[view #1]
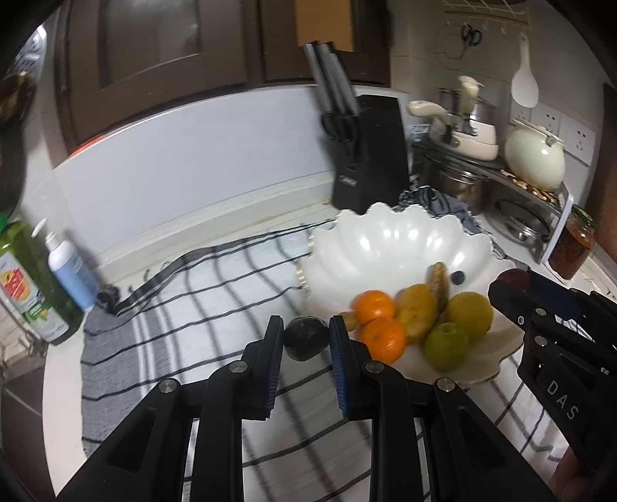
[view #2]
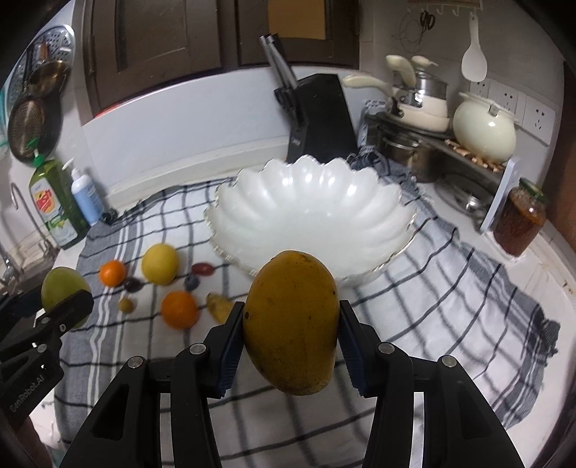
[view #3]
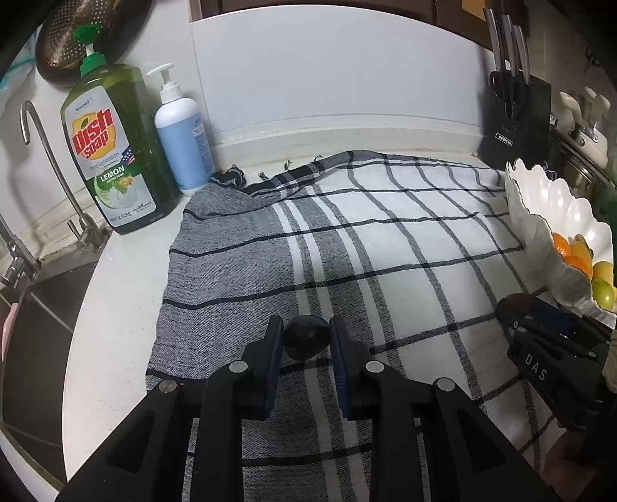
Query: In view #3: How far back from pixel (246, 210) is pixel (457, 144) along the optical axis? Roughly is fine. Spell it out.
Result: ten centimetres
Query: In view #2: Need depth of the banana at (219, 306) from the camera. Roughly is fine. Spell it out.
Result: twenty-three centimetres
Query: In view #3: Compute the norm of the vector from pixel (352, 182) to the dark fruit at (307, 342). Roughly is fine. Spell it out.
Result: twenty-three centimetres
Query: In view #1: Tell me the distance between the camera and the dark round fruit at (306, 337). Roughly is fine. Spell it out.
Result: twelve centimetres
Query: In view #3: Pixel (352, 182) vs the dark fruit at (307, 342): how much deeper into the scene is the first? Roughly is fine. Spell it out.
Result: seventeen centimetres
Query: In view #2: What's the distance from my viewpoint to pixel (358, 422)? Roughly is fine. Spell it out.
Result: fifteen centimetres
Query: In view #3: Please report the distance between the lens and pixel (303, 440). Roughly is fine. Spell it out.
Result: eleven centimetres
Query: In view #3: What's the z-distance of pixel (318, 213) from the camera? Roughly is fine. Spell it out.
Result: twenty-five centimetres
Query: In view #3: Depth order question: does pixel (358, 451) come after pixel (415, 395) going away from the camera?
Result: yes
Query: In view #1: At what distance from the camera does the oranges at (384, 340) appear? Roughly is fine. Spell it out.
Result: twenty centimetres
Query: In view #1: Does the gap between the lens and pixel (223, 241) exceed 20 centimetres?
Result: yes
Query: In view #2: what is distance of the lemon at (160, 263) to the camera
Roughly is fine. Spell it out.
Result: twenty-five centimetres
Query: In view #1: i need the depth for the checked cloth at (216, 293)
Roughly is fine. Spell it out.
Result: thirty-two centimetres
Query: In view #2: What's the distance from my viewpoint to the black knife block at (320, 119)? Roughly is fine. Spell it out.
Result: forty-one centimetres
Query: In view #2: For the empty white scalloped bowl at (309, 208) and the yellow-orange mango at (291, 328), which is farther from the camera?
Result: the empty white scalloped bowl
